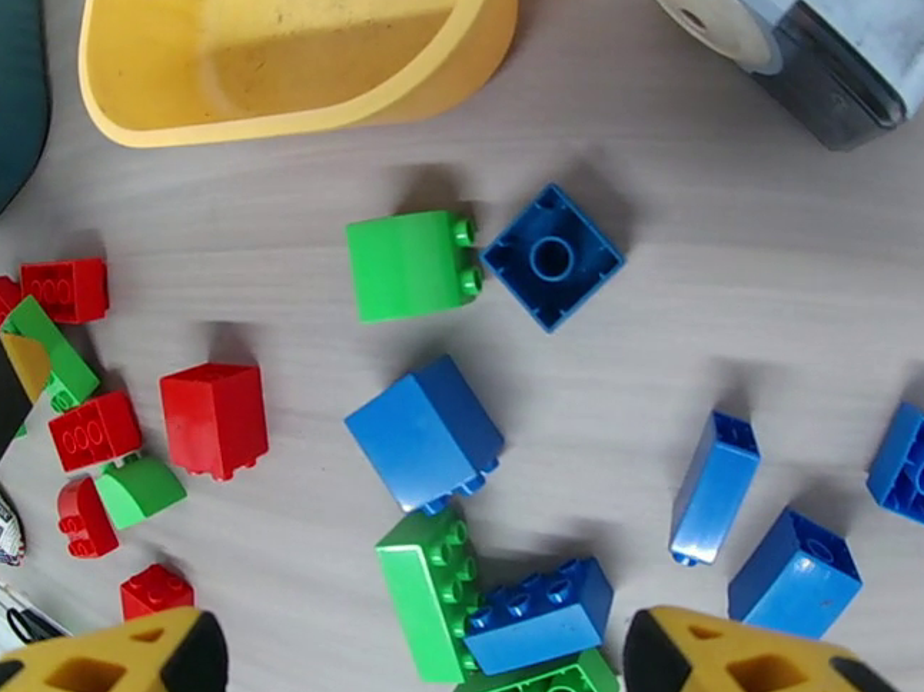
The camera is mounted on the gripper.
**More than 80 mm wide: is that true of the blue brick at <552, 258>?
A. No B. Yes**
A

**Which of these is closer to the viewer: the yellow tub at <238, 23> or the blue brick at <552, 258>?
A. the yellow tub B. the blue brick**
B

